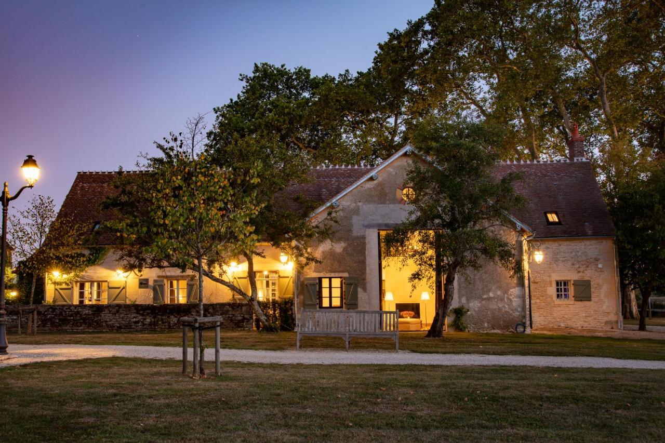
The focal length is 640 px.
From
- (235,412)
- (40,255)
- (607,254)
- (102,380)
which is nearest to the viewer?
(235,412)

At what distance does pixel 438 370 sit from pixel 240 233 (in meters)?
3.97

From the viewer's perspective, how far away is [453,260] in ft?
57.1

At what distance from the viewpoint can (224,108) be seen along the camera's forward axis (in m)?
36.2

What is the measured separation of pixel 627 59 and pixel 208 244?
2427 cm

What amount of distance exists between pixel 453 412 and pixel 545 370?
4.23 m

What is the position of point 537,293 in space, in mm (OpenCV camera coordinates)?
(7514, 2641, 23547)

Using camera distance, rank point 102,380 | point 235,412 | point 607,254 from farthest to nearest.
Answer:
1. point 607,254
2. point 102,380
3. point 235,412

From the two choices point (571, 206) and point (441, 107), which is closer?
point (571, 206)

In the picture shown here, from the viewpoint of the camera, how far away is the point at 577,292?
2314cm

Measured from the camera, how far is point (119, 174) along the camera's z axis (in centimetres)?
1916

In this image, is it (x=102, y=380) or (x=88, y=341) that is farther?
(x=88, y=341)

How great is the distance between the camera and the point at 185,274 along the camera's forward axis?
23.2 metres

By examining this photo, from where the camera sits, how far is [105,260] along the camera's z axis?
2352 centimetres

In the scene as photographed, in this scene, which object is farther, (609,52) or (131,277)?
(609,52)

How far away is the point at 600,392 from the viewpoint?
8.47 m

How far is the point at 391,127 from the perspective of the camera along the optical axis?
34.1 metres

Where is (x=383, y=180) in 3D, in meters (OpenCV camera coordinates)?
(1.66, -1.35, 21.14)

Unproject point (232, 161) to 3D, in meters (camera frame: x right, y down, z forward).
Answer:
(-2.84, -1.71, 18.27)

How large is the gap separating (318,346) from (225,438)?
916cm

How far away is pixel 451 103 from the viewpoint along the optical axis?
31.2 meters

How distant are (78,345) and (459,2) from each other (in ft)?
76.3

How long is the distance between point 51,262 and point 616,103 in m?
25.0
